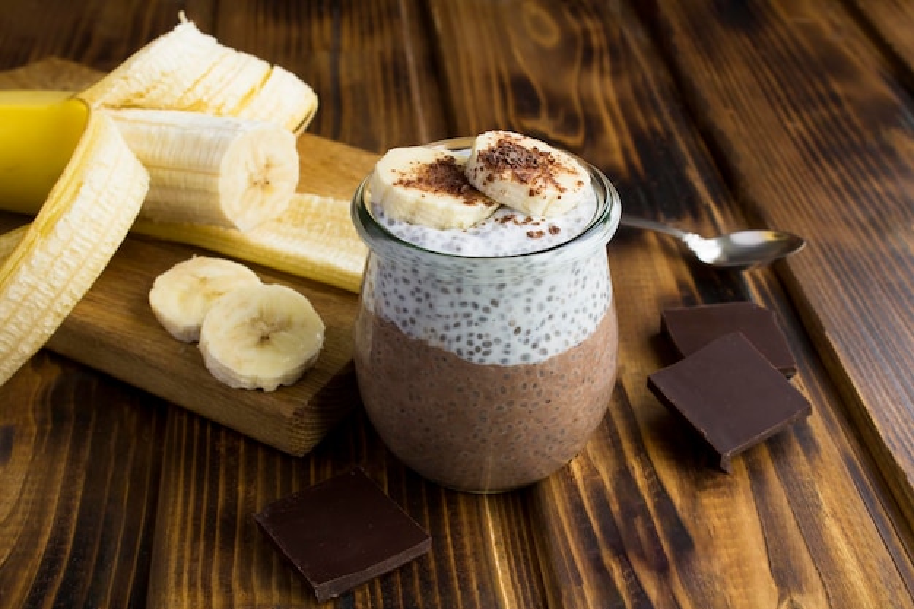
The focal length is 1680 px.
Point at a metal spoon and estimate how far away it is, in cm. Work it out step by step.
Location: (729, 244)
Edge pixels: (621, 222), (799, 250)
Span in the image = √((799 - 621)² + (250 - 222)²) = 180 px
Actual span ≈ 6.0 cm
Depth = focal length · actual span / span in the image = 1680 · 6.0 / 180 = 56.0 cm
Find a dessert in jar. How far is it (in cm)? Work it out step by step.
Location: (486, 307)
Edge pixels: (486, 135), (486, 491)
Span in the image = 491 - 135 = 356 px
Actual span ≈ 9.5 cm
Depth = focal length · actual span / span in the image = 1680 · 9.5 / 356 = 44.8 cm
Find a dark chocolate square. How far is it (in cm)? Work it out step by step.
Location: (342, 533)
Edge pixels: (257, 523), (431, 541)
Span in the image = √((431 - 257)² + (541 - 523)²) = 175 px
Actual span ≈ 4.7 cm
Depth = focal length · actual span / span in the image = 1680 · 4.7 / 175 = 45.1 cm
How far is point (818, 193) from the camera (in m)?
0.60
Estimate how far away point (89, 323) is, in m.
0.52
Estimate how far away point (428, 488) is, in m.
0.48
